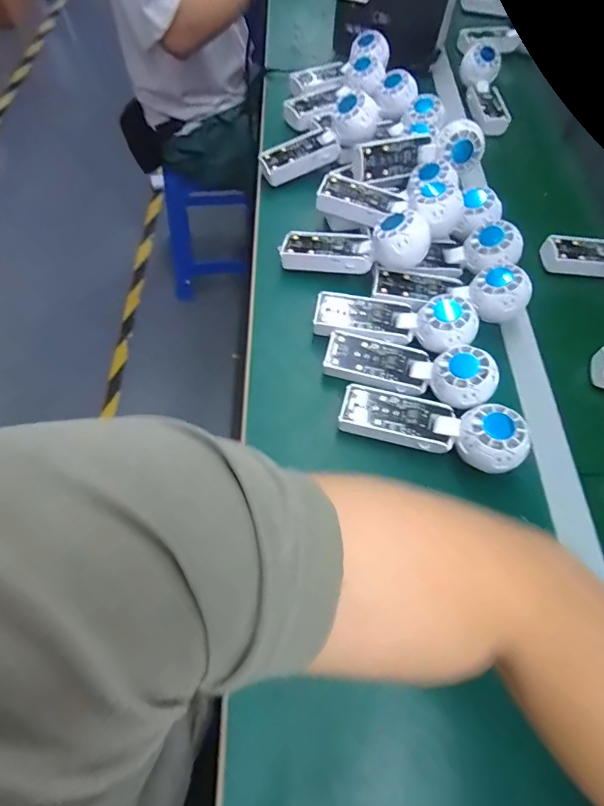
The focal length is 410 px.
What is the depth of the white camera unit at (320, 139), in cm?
57.0
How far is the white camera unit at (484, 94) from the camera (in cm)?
68.7
